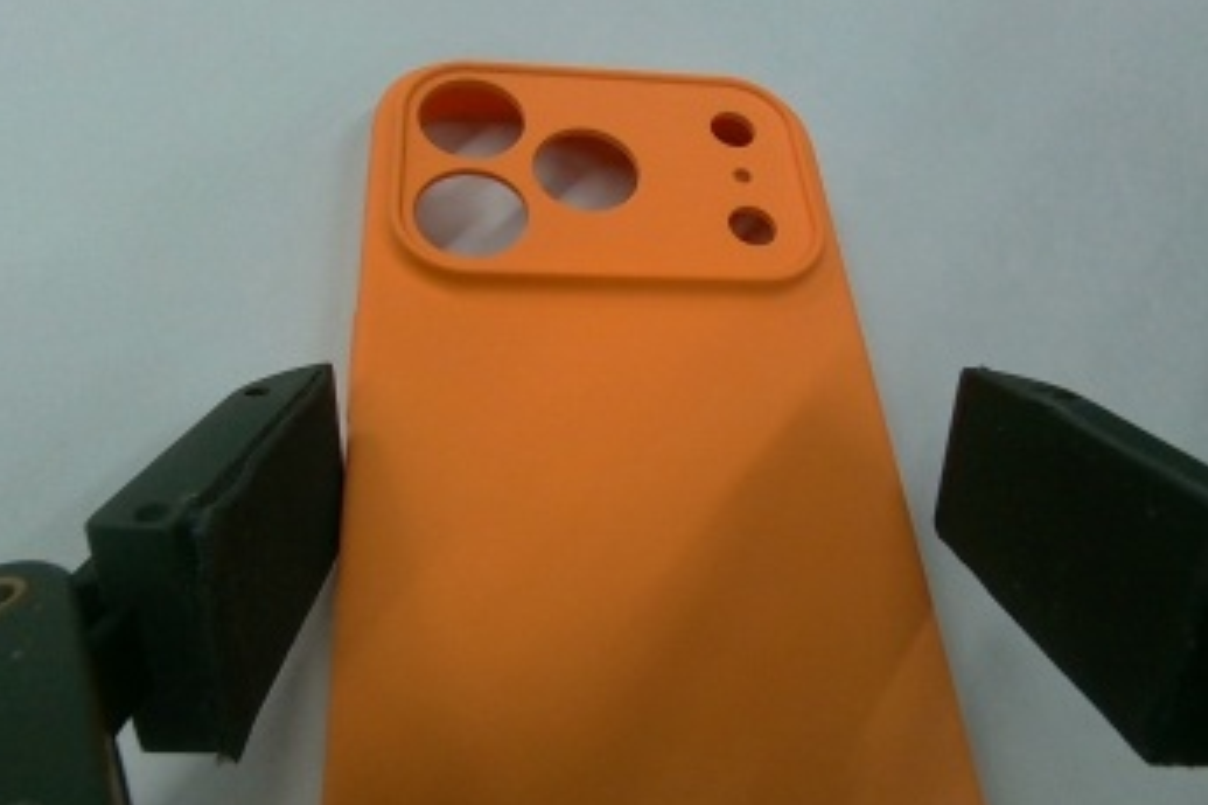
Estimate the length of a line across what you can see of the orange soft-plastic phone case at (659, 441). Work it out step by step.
Physical size ≈ 6.5 cm
Opposite edges: (351, 441), (887, 441)
Size in pixels = 887 − 351 = 536 px
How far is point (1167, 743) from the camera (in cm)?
6.5
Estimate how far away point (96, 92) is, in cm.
13.2
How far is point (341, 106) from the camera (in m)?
0.137
